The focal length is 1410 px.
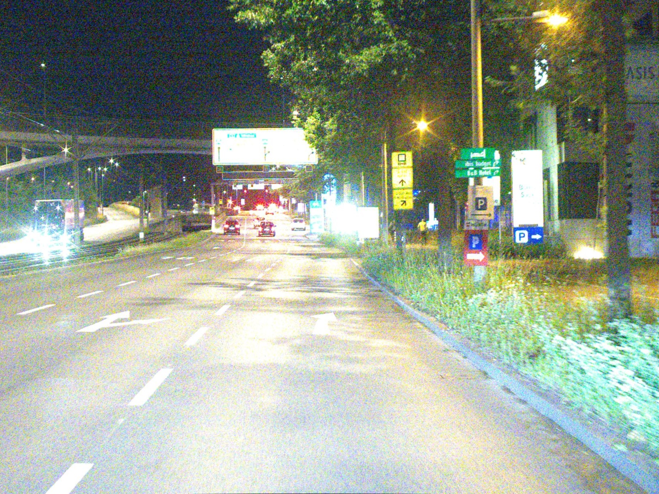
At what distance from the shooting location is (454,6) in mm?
31430

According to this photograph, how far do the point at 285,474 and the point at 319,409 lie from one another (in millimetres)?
3193

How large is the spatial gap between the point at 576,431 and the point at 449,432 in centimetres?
94

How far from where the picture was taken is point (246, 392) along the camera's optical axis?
13.1 metres

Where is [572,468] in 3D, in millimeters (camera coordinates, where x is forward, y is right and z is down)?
(9149, 1567, 1420)

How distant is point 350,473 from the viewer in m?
8.83

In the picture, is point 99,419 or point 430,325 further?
point 430,325

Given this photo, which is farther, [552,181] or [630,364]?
[552,181]

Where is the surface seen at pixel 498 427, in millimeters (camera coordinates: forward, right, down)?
(10888, 1299, 1378)

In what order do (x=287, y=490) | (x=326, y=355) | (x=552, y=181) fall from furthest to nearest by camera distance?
(x=552, y=181) → (x=326, y=355) → (x=287, y=490)

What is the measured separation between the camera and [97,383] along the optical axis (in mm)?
13647

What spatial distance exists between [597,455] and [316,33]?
67.8ft

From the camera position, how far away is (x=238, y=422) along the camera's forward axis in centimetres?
1103

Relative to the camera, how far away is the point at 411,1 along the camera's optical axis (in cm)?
2988

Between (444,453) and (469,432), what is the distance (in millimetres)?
1044

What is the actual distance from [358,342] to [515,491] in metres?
10.5

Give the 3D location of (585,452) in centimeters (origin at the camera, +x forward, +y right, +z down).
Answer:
(978, 177, 141)

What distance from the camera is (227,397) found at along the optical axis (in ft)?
41.5

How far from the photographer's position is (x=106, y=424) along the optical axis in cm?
1082

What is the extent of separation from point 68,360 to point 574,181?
2402 inches

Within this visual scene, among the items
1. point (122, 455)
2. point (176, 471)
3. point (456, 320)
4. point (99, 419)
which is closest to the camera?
point (176, 471)

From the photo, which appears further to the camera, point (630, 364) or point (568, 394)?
point (568, 394)

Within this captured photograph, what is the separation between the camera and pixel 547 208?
7357cm
